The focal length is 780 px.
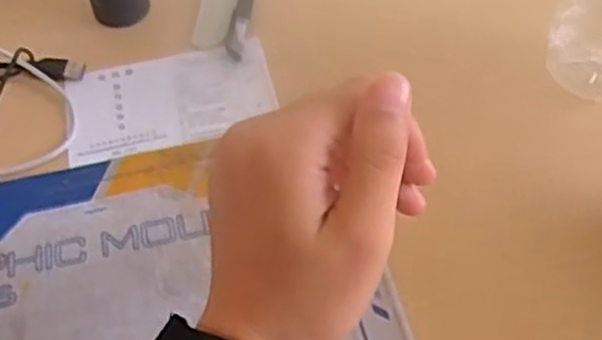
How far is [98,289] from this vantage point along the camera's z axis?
1.340ft

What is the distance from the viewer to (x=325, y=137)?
277 mm

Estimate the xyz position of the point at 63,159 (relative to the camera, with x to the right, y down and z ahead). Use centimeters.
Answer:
(-14.6, -0.6, 46.8)

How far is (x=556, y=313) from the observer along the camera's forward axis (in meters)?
0.397

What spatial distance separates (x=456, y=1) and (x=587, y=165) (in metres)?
0.160

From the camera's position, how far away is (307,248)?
0.274 meters

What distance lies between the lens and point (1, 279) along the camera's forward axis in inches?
16.30

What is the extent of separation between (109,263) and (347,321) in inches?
7.06

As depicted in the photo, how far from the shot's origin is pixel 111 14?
21.01 inches

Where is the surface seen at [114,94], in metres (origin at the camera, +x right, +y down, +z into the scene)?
(-0.122, -0.049, 0.499)

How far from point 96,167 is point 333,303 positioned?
233mm

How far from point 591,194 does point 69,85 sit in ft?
1.067

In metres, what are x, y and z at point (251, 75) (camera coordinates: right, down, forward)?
(-0.033, -0.062, 0.504)

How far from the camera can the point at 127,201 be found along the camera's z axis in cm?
44.2

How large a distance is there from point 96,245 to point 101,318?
0.143 feet

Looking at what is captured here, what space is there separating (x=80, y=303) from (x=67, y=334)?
1.7cm

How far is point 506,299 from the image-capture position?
405 millimetres

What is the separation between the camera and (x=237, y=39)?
1.702ft
